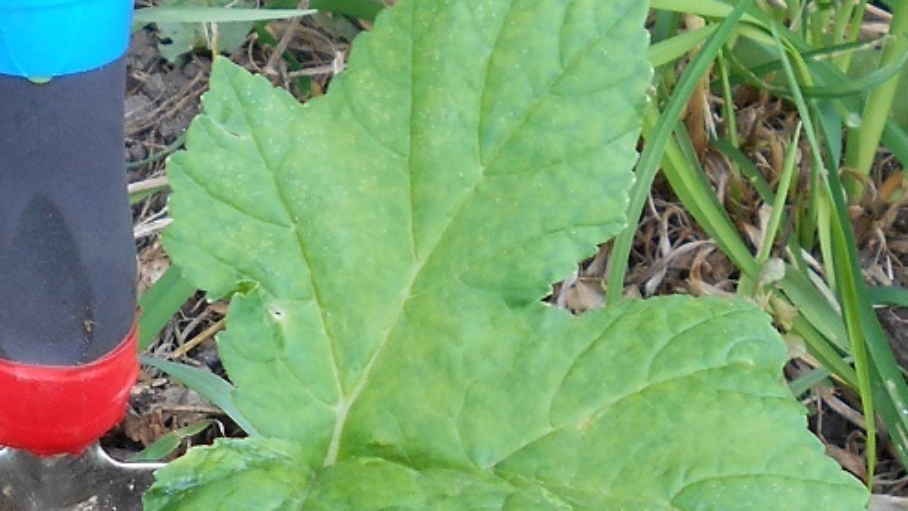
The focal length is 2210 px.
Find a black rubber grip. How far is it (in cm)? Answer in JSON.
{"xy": [46, 215], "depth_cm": 37.6}
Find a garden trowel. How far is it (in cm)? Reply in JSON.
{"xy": [65, 195], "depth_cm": 37.6}
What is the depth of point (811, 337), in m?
0.432
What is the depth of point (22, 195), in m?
0.376
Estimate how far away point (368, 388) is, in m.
0.345
